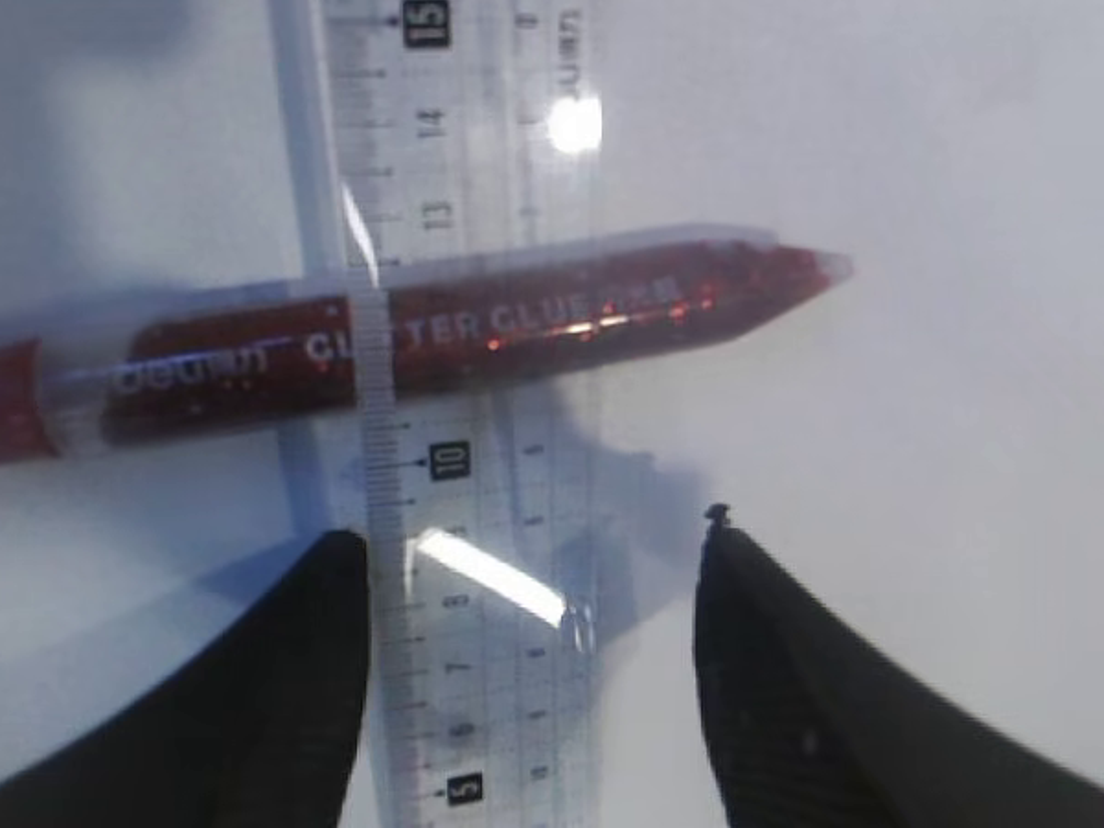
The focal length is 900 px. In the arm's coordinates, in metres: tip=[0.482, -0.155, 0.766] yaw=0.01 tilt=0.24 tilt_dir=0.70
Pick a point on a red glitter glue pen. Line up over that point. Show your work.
Red glitter glue pen: at (483, 322)
Spot straight below the gripper: (532, 589)
Gap right in the picture ≈ -0.009 m
Gap up in the picture ≈ 0.038 m
Picture right, in the arm's axes = (cos(yaw), sin(yaw)) = (cos(0.01), sin(0.01)) = (1.000, 0.010)
Picture up, in the arm's axes = (-sin(yaw), cos(yaw)) = (-0.010, 1.000)
Move = gap right × picture right + gap up × picture up = -0.009 × (1.000, 0.010) + 0.038 × (-0.010, 1.000) = (-0.009, 0.038) m
New position = tip + move = (0.482, -0.155) + (-0.009, 0.038) = (0.473, -0.117) m
Distance to move = √((-0.009)² + 0.038²) = 0.039 m
Already lined up (within 0.02 m)? 0.039 ≥ 0.02, so no
